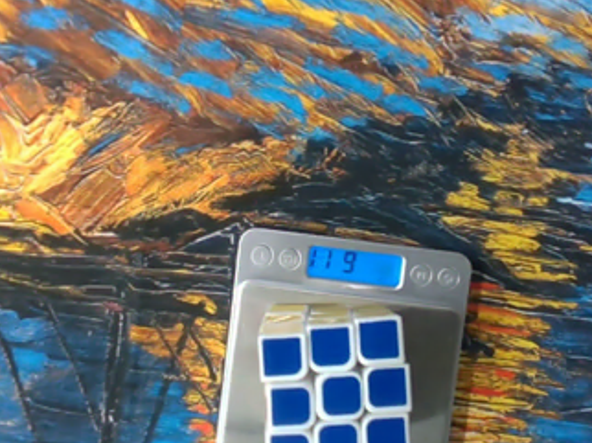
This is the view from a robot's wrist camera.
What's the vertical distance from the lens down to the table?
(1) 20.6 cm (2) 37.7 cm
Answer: 2
